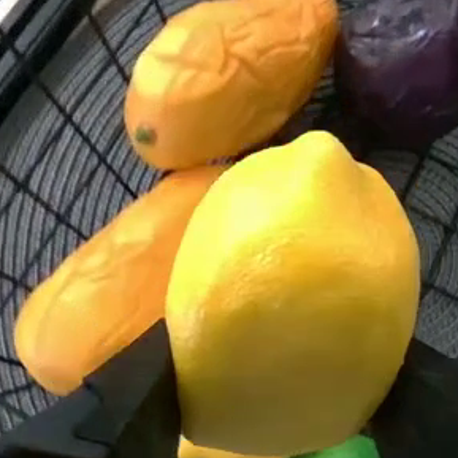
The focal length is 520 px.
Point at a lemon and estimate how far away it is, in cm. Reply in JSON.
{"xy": [292, 297], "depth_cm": 7.4}
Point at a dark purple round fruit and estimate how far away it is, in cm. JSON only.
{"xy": [412, 43], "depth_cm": 19.5}
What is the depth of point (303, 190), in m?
0.07
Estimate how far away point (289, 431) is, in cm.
8.9
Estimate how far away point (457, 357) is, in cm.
21.6
